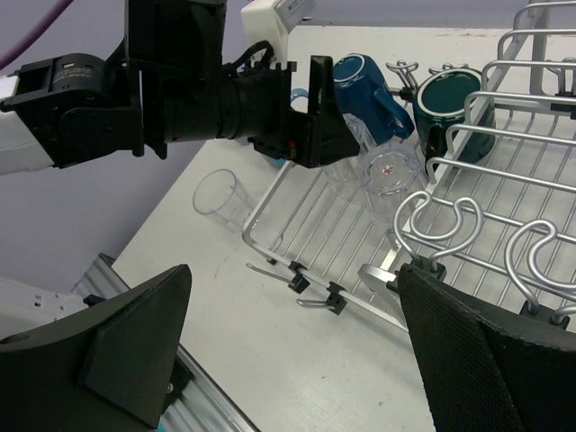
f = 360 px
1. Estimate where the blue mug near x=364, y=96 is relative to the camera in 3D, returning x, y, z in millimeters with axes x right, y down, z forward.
(86, -154, 435)
